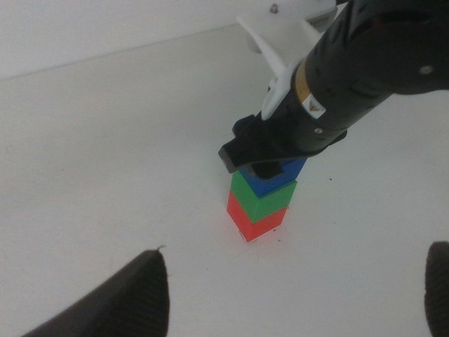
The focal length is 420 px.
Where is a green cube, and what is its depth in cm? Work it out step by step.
Position in the image: (267, 205)
Edge pixels: (234, 195), (288, 204)
Size in the image = √((288 - 234)² + (204 - 195)²) = 55 px
Physical size ≈ 6.2 cm
Distance = focal length × physical size / size in the image = 420 × 6.2 / 55 = 47.3 cm
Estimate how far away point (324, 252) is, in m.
0.526
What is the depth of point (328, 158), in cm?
61.5
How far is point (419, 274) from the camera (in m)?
0.534
